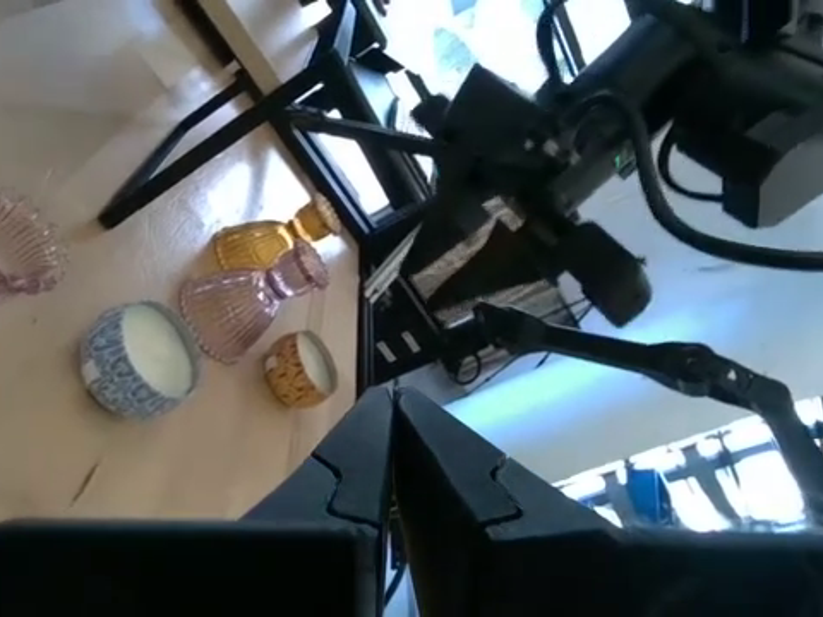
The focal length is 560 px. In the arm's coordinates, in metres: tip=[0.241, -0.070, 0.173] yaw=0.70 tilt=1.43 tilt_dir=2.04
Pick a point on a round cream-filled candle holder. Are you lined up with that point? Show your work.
Round cream-filled candle holder: at (138, 350)
Going straight down, the gripper lands: left of the image
Error right in the image ≈ 0.024 m
Error up in the image ≈ 0.138 m
Image right, in the arm's axes = (cos(yaw), sin(yaw)) = (cos(0.70), sin(0.70)) = (0.765, 0.644)
Image up, in the arm's axes = (-sin(yaw), cos(yaw)) = (-0.644, 0.765)
Move = error right · image right + error up · image up = 0.024 · (0.765, 0.644) + 0.138 · (-0.644, 0.765) = (-0.071, 0.121) m
Goal = tip + move = (0.241, -0.070) + (-0.071, 0.121) = (0.170, 0.051) m
Length of the move = √((-0.071)² + 0.121²) = 0.140 m
Lined up (within 0.02 m)? 0.140 ≥ 0.02, so no
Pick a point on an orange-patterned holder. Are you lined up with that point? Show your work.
Orange-patterned holder: at (302, 376)
Going straight down, the gripper lands: left of the image
Error right in the image ≈ 0.154 m
Error up in the image ≈ 0.237 m
Image right, in the arm's axes = (cos(yaw), sin(yaw)) = (cos(0.70), sin(0.70)) = (0.765, 0.644)
Image up, in the arm's axes = (-sin(yaw), cos(yaw)) = (-0.644, 0.765)
Move = error right · image right + error up · image up = 0.154 · (0.765, 0.644) + 0.237 · (-0.644, 0.765) = (-0.035, 0.280) m
Goal = tip + move = (0.241, -0.070) + (-0.035, 0.280) = (0.206, 0.210) m
Length of the move = √((-0.035)² + 0.280²) = 0.282 m
Lined up (within 0.02 m)? 0.282 ≥ 0.02, so no
